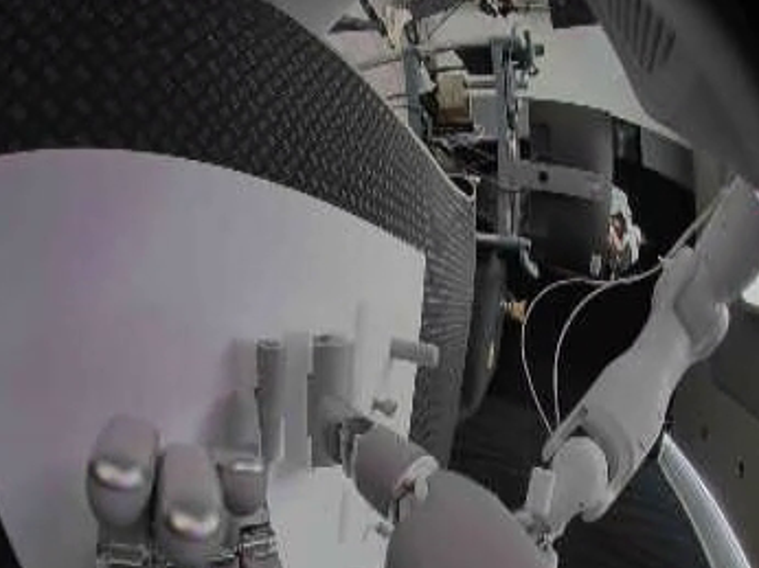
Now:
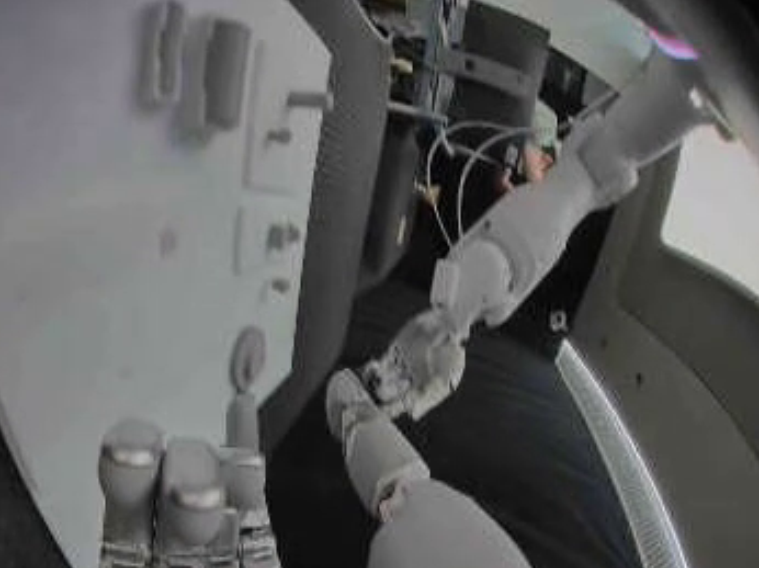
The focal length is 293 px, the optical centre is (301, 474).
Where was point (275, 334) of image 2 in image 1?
[375, 558]
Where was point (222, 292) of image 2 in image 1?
[327, 566]
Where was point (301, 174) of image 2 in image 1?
[403, 405]
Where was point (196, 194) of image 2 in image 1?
[303, 510]
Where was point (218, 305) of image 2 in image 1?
out of view
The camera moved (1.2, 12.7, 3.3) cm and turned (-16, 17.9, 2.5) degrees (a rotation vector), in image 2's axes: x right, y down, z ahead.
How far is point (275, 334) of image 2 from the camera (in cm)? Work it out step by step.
Same point in image 1: (375, 558)
Lens distortion: too large to triangulate
Depth by eye ≈ 37.2 cm
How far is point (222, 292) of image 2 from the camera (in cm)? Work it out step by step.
Same point in image 1: (327, 566)
Lens distortion: too large to triangulate
Depth by eye ≈ 24.4 cm
